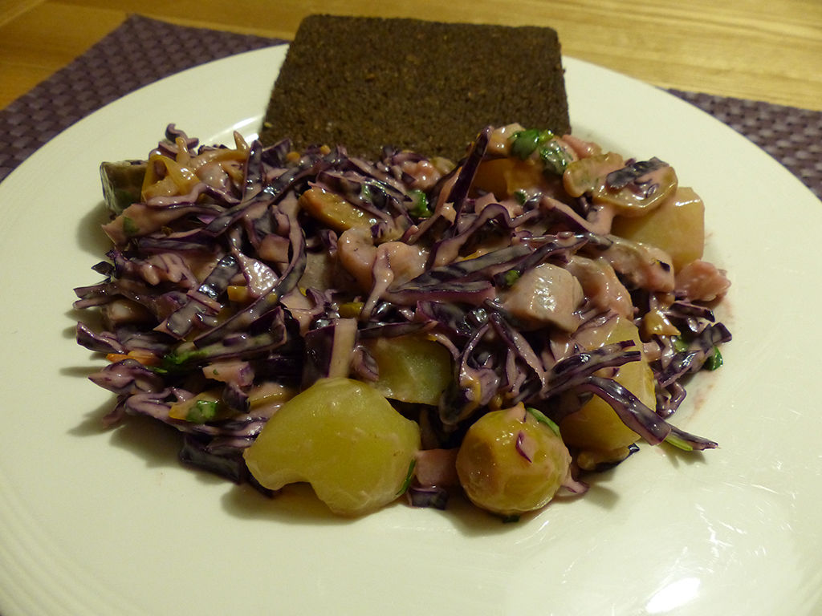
Who's closer to the camera, the diced ham at (545,297) or the dark rye bread slice at (413,83)? The diced ham.
Compute the depth of the small round potato at (338,447) in camera coordinates. ~19.9cm.
Hey, which is nearer the camera, point (70,191) or point (758,520)? Point (758,520).
Compare point (530,395) with point (689,276): which one is closer to the camera? Point (530,395).
